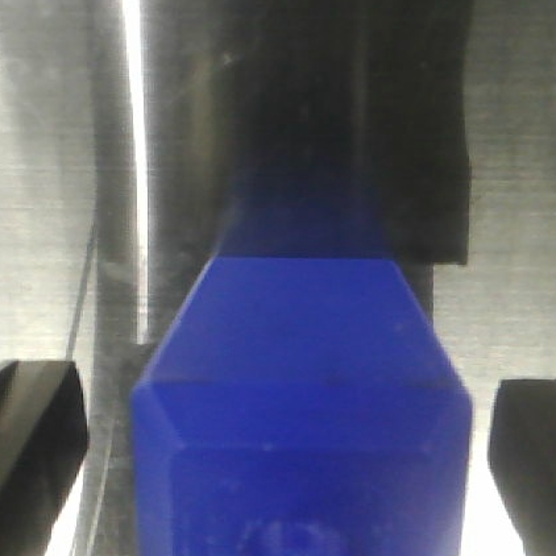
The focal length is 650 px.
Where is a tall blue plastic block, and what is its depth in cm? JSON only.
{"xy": [303, 411], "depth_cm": 8.2}
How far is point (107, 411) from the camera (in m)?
0.152
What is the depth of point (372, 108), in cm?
13.7
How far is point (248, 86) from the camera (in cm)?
13.6
